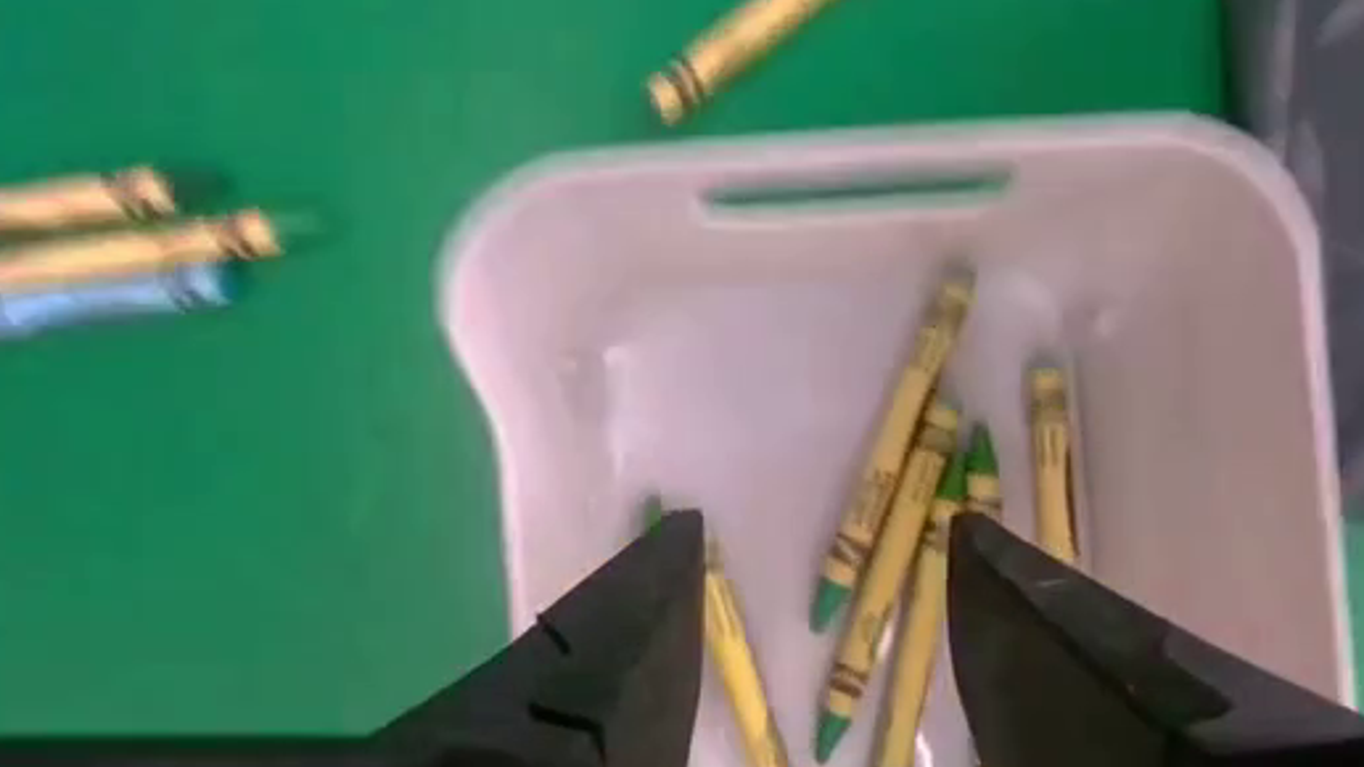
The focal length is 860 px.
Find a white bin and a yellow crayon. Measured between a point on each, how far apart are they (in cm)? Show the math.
White bin: at (680, 318), depth ≈ 20.8 cm
Yellow crayon: at (945, 316), depth ≈ 20.7 cm
Offset across the image ≈ 6.4 cm
Depth offset = 20.8 - 20.7 = 0.1 cm
Distance = √(offset across the image² + depth offset²) = √(6.4² + 0.1²) = 6.4 cm
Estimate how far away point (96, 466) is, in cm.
20.3
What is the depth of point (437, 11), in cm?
21.0
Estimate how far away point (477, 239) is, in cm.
13.0
